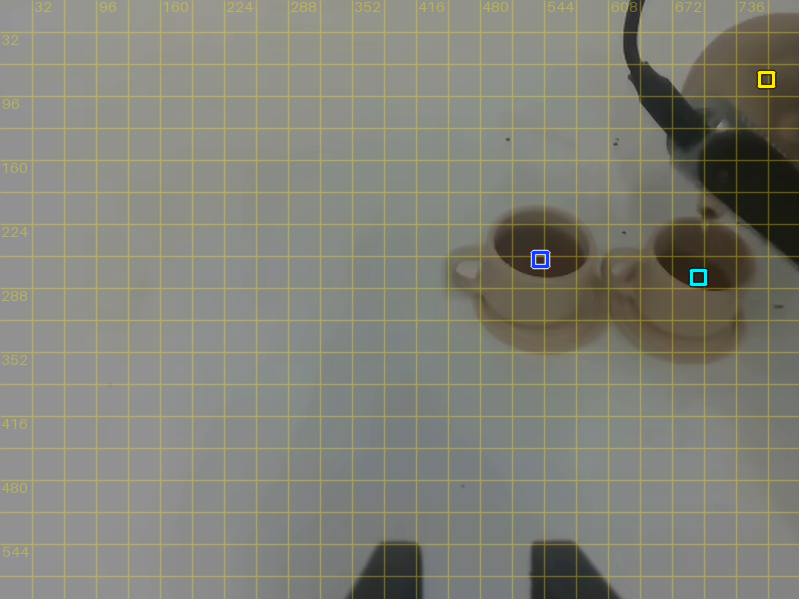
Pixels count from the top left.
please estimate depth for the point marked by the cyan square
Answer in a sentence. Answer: That's 427 millimeters.
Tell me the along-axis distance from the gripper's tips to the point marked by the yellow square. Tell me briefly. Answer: Roughly 249 millimeters.
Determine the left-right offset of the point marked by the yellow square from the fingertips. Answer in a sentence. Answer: I'd say 144 millimeters right.
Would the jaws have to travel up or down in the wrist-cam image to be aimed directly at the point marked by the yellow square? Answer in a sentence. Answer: Move up in the image.
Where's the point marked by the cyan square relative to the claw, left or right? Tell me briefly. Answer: Should be right.
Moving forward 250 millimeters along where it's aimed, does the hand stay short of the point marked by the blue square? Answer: Yes
